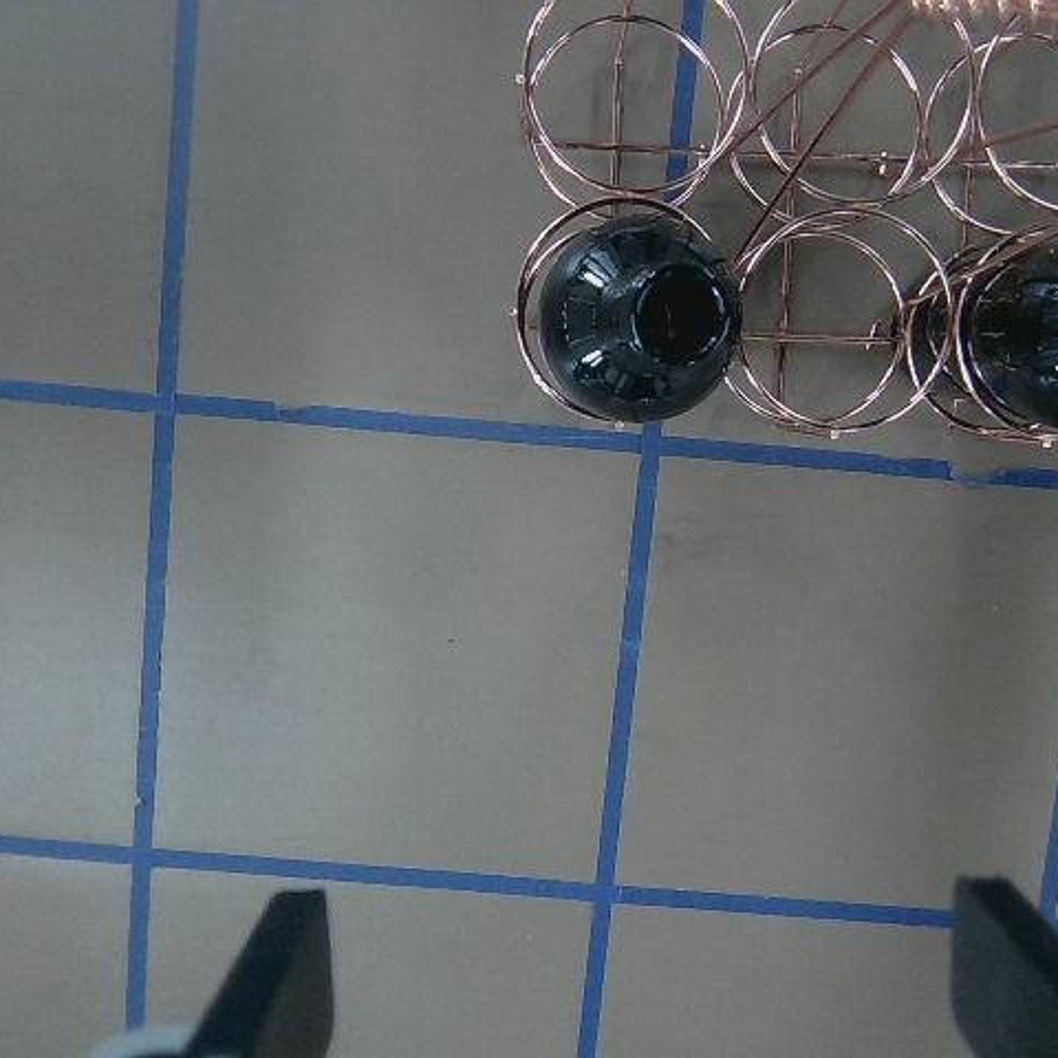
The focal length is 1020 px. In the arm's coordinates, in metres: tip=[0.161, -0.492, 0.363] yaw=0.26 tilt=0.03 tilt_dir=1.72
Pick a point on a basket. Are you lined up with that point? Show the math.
Basket: at (818, 133)
Going straight down, the gripper lands at: (582, 600)
Offset right in the picture ~ 0.118 m
Offset up in the picture ~ 0.229 m
Picture right, in the arm's axes = (cos(yaw), sin(yaw)) = (cos(0.26), sin(0.26)) = (0.966, 0.257)
Picture up, in the arm's axes = (-sin(yaw), cos(yaw)) = (-0.257, 0.966)
Move = offset right * picture right + offset up * picture up = 0.118 * (0.966, 0.257) + 0.229 * (-0.257, 0.966) = (0.055, 0.252) m
Goal = tip + move = (0.161, -0.492) + (0.055, 0.252) = (0.216, -0.240) m
Distance to move = sqrt(0.055**2 + 0.252**2) = 0.258 m
Lined up (within 0.02 m)? 0.258 >= 0.02, so no
